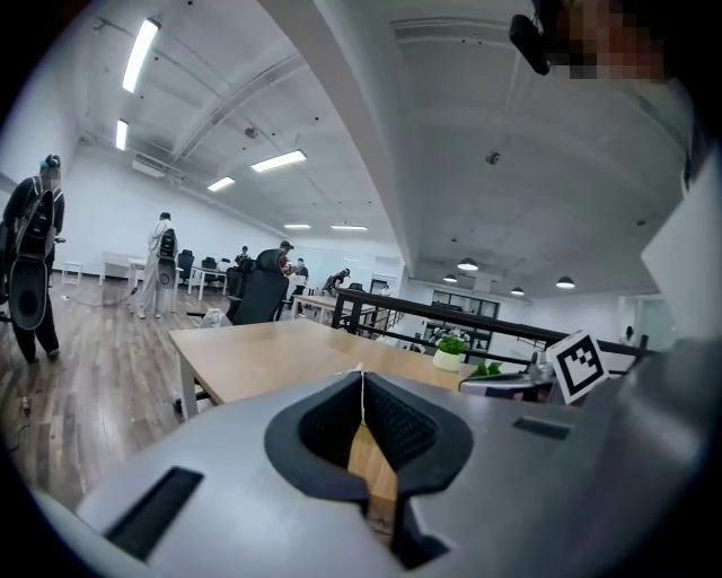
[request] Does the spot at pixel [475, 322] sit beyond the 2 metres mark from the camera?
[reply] no
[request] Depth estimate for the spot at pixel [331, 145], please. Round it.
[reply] ~2.7 metres
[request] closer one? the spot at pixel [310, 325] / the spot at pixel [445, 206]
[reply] the spot at pixel [310, 325]
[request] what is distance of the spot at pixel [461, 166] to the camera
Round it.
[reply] ~2.4 metres
